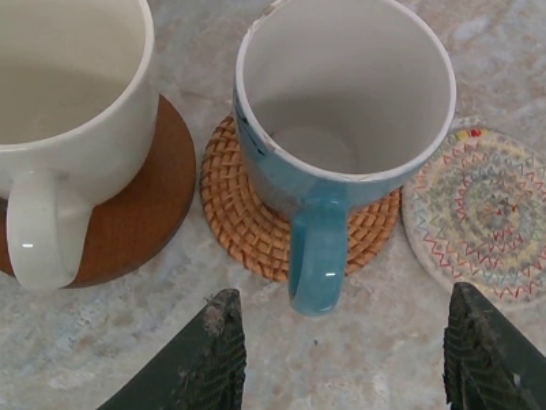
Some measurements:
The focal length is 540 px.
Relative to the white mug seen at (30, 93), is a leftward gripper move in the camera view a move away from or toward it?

Toward.

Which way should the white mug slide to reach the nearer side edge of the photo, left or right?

Left.

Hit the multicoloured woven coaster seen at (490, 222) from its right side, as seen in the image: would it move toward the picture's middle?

Yes.

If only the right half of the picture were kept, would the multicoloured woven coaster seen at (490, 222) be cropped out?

No.

